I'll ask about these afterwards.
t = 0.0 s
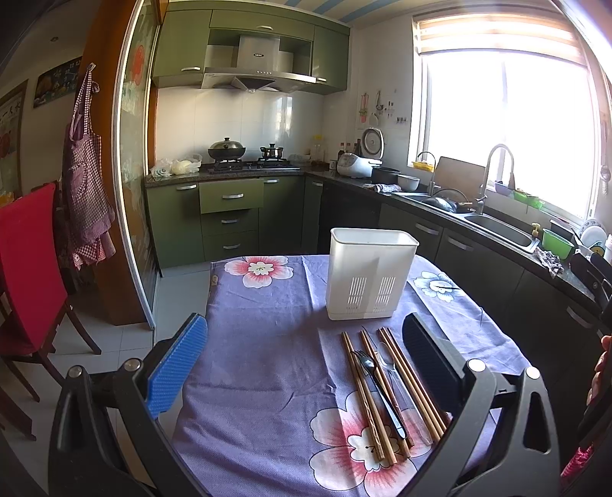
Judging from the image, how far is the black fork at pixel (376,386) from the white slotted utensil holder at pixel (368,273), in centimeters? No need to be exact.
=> I'd say 18 centimeters.
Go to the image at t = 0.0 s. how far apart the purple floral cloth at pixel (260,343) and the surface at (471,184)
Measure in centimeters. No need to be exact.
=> Roughly 144 centimeters.
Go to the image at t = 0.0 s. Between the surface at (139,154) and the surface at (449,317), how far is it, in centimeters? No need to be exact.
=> That's roughly 186 centimeters.
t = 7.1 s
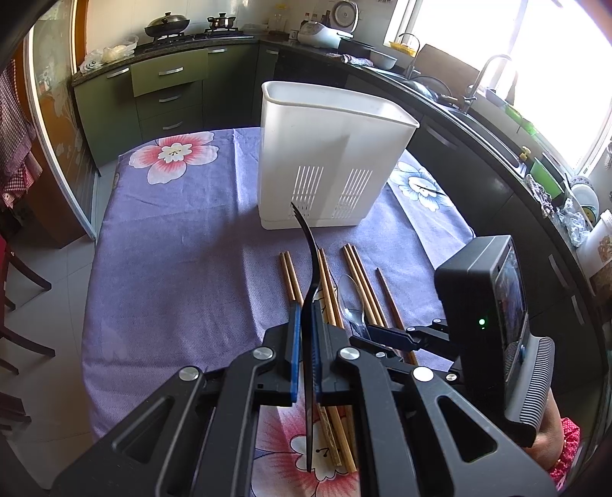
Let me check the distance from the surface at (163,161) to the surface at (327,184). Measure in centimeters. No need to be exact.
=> They're about 28 centimeters apart.
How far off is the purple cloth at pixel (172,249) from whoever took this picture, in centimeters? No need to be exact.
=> The camera is 24 centimeters from the purple cloth at pixel (172,249).
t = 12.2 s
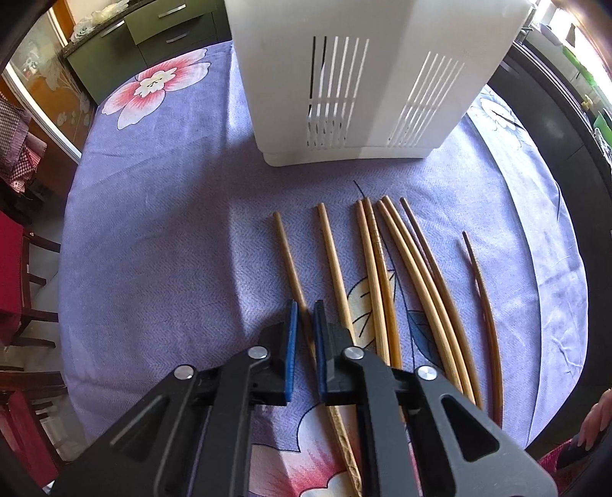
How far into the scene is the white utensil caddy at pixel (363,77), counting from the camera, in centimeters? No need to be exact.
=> Close to 8 centimeters.
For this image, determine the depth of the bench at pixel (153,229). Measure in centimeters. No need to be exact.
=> Somewhere near 14 centimeters.
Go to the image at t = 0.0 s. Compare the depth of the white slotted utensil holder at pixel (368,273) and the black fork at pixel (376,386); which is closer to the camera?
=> The black fork is the nearer one.
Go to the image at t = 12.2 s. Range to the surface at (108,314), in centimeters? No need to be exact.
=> 12 centimeters.
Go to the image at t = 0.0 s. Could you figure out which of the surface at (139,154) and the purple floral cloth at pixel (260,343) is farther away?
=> The more distant is the surface at (139,154).
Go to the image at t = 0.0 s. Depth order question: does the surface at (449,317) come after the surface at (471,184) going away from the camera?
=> Nope
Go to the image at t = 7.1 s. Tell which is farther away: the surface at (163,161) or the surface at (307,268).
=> The surface at (163,161) sits farther back.
